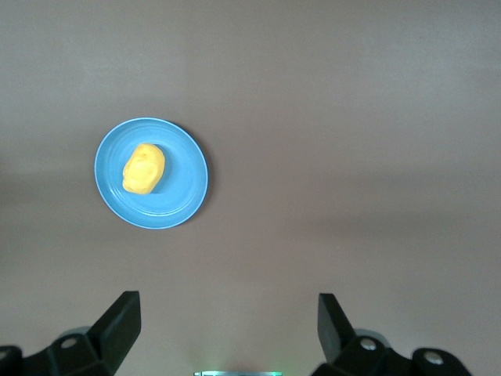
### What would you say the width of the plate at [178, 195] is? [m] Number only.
0.200

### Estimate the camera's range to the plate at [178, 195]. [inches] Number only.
21.6

